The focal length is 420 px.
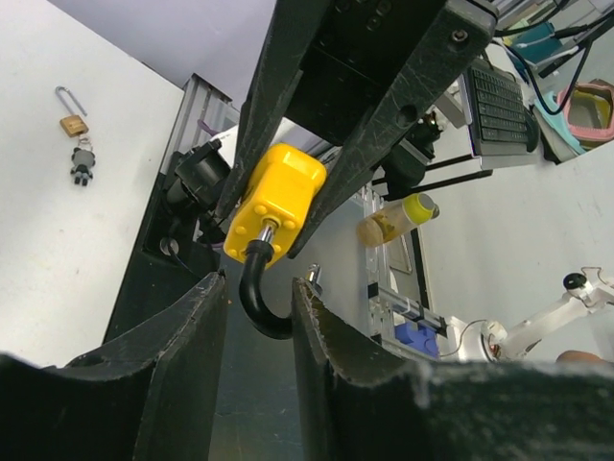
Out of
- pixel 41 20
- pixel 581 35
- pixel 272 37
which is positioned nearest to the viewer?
pixel 272 37

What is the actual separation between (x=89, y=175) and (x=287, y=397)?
0.444 m

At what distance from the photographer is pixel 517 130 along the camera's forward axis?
82.8cm

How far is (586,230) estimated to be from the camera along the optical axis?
2.171 meters

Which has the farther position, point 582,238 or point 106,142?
point 582,238

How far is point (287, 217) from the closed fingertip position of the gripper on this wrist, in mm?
27

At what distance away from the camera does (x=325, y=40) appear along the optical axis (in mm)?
189

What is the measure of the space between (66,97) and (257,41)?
347mm

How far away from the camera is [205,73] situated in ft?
2.634

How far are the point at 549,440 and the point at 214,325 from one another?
4.47 inches

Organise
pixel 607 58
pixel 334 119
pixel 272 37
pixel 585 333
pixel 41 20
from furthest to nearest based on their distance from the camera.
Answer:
1. pixel 607 58
2. pixel 585 333
3. pixel 41 20
4. pixel 334 119
5. pixel 272 37

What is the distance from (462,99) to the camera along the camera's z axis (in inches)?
26.04

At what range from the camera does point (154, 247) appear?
1.914 ft

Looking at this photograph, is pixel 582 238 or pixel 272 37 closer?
pixel 272 37

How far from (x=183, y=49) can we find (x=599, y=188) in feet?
7.365

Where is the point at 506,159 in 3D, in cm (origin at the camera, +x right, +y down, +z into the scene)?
(35.0, -12.5, 76.5)

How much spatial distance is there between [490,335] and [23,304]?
933 millimetres

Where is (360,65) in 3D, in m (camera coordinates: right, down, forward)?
(0.024, -0.076, 0.194)

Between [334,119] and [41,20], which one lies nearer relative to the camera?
[334,119]

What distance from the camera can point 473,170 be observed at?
6.491ft

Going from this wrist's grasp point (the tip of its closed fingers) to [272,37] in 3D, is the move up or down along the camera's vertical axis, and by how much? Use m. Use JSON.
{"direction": "up", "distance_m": 0.096}

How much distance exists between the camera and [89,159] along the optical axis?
0.557 meters

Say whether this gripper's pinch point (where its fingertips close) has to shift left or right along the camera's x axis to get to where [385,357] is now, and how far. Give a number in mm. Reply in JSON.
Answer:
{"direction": "right", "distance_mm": 32}

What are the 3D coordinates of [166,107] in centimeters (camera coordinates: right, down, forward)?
(-25.1, -22.0, 72.2)

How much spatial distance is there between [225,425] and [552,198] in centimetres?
235.8

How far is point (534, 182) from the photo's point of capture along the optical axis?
2.480 metres

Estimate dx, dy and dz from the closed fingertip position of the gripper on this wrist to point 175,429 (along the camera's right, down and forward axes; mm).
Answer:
(-10, 23, -65)
